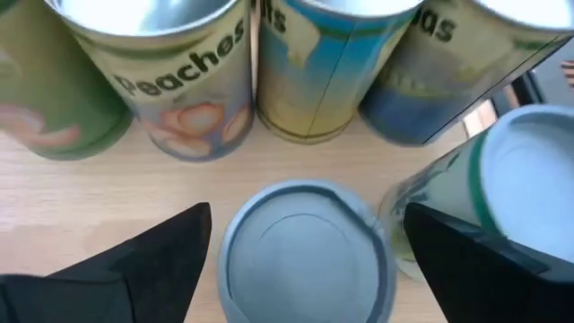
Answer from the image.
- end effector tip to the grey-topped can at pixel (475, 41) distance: 3.7 in.
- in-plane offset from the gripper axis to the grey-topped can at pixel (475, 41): 2.6 in right / 2.4 in up.
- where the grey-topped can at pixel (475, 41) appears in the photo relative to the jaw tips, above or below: Above.
